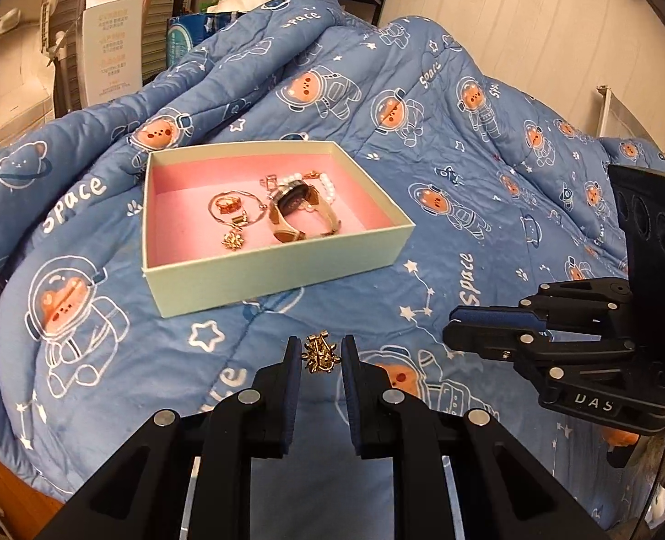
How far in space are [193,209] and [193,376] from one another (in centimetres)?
15.8

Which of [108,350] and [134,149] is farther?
[134,149]

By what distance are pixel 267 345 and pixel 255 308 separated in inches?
1.18

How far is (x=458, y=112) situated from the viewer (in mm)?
427

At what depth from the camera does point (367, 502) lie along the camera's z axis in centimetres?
11.6

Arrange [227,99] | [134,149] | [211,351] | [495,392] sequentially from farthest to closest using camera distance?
[227,99] > [134,149] > [495,392] > [211,351]

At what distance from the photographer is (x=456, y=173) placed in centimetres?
43.0

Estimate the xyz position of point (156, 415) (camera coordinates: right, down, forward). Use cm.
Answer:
(-5.2, 4.3, 6.3)

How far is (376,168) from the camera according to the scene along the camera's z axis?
0.37 metres

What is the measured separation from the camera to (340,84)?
1.051 ft

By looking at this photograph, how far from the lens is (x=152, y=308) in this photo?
161mm

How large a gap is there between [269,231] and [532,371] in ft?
0.73

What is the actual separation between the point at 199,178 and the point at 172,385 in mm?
204

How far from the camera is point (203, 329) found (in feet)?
0.54

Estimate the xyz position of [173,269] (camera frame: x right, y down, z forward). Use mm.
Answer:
(-87, 0, 136)

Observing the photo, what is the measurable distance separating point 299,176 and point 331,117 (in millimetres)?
125

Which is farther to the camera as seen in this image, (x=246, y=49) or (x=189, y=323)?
(x=246, y=49)

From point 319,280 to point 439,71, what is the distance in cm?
44.6

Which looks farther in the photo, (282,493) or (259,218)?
(259,218)

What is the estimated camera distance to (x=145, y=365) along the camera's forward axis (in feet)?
0.44

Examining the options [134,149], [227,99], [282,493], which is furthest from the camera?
[227,99]

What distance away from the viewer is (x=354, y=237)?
7.62 inches

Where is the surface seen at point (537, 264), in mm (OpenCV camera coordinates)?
(294, -8, 325)
